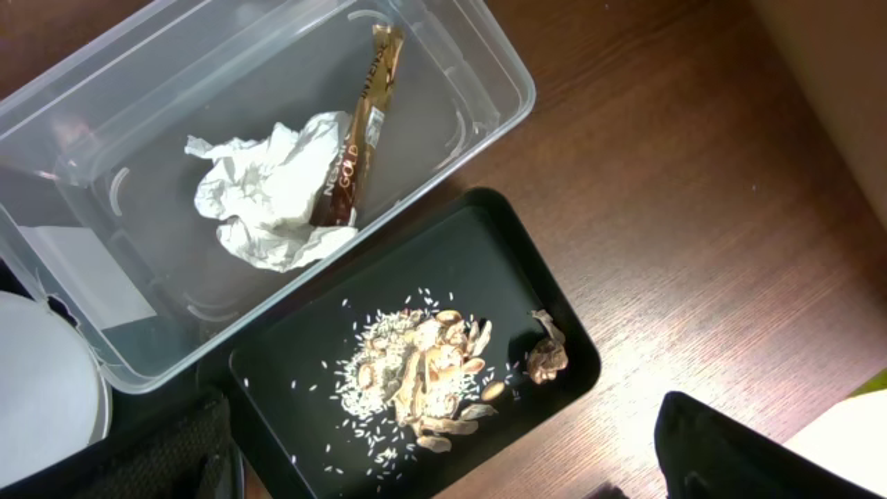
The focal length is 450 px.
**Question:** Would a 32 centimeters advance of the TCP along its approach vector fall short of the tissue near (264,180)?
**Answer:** no

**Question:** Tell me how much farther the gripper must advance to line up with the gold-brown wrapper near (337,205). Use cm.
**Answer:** Along the gripper's pointing direction, the gold-brown wrapper near (337,205) lies ahead of the fingertips by 24.2 centimeters.

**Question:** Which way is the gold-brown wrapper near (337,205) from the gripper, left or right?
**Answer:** In the photo, the gold-brown wrapper near (337,205) is found to the left of the gripper.

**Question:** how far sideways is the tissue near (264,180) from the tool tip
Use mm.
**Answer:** I need to move sideways to line up with the tissue near (264,180), and the move is 123 millimeters left.

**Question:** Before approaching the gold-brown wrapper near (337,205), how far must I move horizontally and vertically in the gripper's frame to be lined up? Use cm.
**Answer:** The sideways and vertical offset from the gripper's axis to the gold-brown wrapper near (337,205) is 7.7 centimeters left and 3.8 centimeters down.

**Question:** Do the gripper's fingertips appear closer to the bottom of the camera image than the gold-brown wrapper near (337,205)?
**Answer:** Yes.

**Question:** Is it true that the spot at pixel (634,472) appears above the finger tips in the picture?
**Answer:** No.

